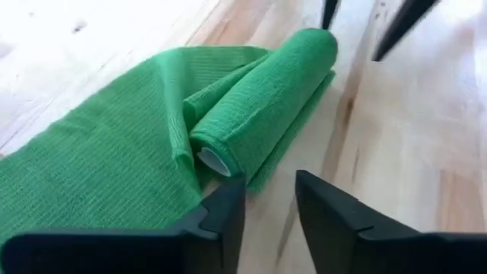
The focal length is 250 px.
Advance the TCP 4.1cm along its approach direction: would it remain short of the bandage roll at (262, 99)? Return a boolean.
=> false
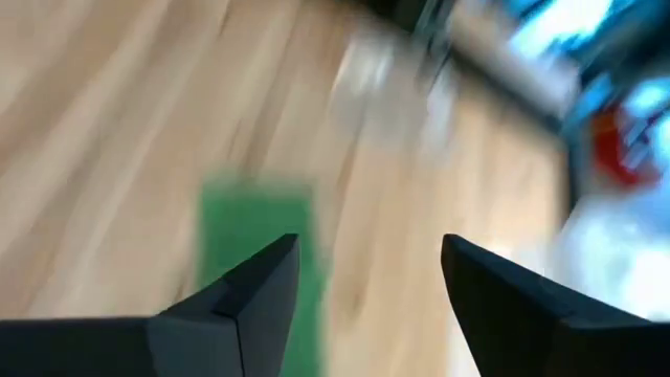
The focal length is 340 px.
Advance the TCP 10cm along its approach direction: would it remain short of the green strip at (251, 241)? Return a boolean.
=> true
